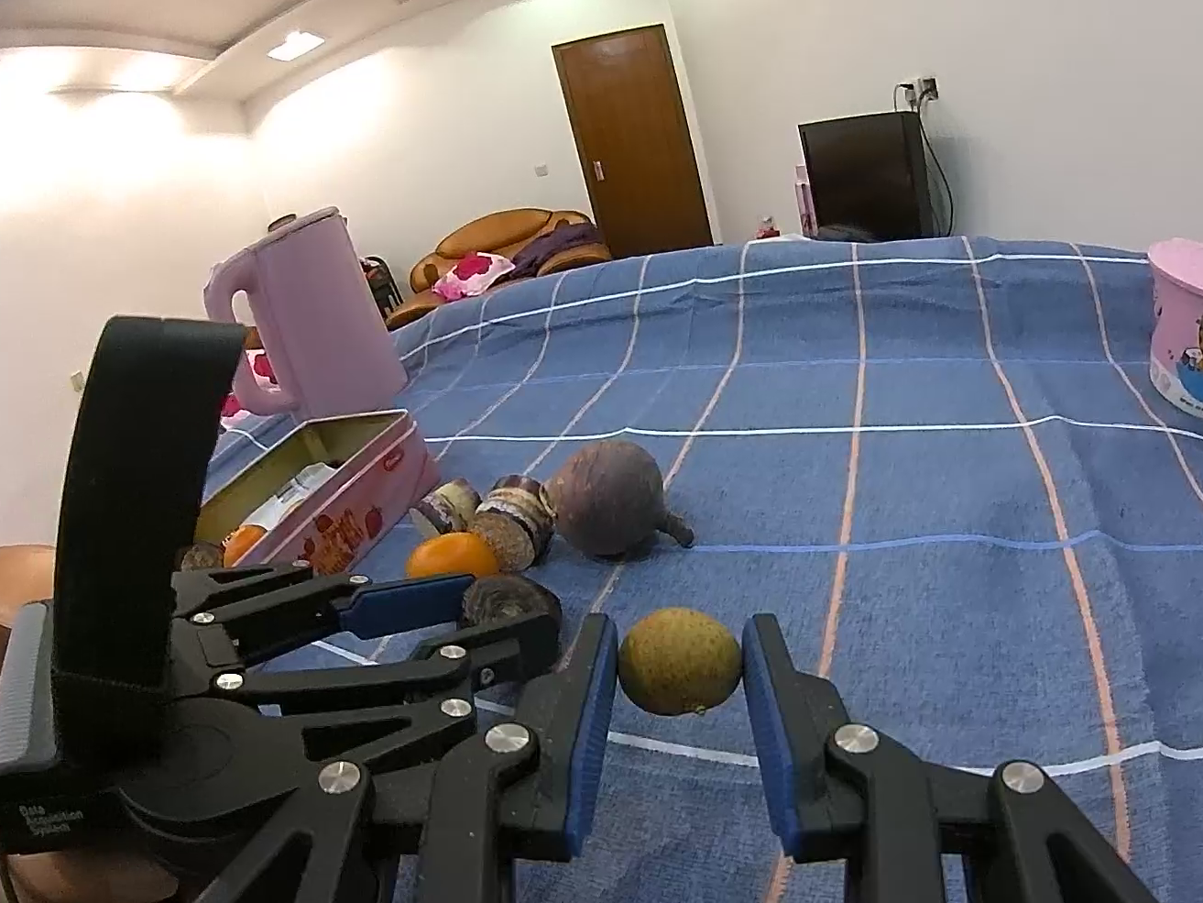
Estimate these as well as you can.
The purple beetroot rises 4 centimeters from the work surface.
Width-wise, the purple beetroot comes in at 4 centimeters.
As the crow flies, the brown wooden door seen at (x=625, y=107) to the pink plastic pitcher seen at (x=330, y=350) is 421 centimeters.
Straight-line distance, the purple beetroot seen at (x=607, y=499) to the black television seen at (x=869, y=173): 176 centimeters.
